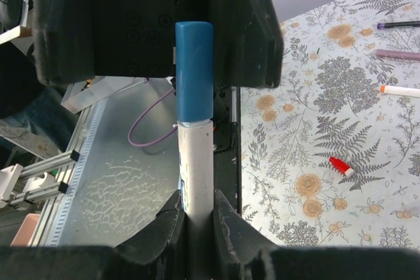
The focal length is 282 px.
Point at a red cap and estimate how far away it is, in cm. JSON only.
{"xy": [341, 166], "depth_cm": 42.8}
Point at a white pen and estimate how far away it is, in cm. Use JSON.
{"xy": [199, 168], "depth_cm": 9.8}
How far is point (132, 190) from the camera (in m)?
0.643
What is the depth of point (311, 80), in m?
0.559
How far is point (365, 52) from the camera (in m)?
0.530
